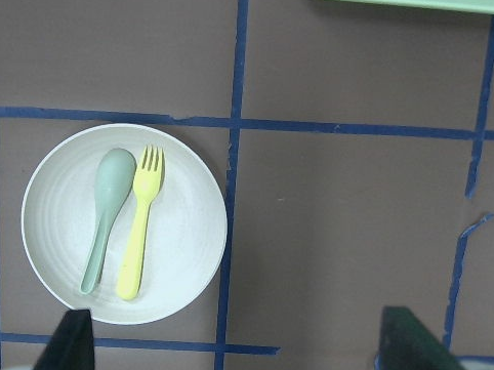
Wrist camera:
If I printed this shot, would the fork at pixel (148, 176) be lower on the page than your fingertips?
No.
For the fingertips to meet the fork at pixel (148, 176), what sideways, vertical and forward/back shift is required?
About 70 millimeters left, 3 millimeters up and 309 millimeters forward.
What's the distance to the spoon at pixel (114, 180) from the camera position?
About 461 millimeters from the camera.
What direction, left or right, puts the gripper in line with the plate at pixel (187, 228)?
For the plate at pixel (187, 228), it's left.
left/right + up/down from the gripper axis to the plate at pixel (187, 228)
In the gripper's own frame, pointing the fingers straight at the plate at pixel (187, 228) calls for a shift of 33 millimeters left and 52 millimeters down.
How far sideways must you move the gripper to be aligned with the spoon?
Maybe 102 millimeters left.
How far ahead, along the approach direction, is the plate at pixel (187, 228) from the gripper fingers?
Roughly 322 millimeters ahead of the tips.
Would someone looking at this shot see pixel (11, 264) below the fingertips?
No.
